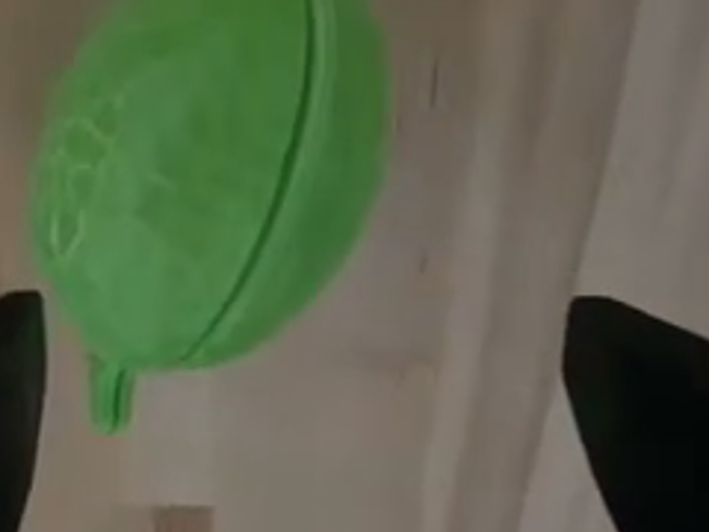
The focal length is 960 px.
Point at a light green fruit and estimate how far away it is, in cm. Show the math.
Position in the image: (208, 149)
Endpoints: (36, 260), (385, 50)
Size in the image = √((385 − 36)² + (260 − 50)²) = 407 px
Actual size ≈ 5.7 cm
Depth = focal length × actual size ÷ size in the image = 960 × 5.7 ÷ 407 = 13.4 cm
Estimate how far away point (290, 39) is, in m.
0.125
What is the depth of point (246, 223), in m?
0.126
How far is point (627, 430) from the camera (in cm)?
9.5
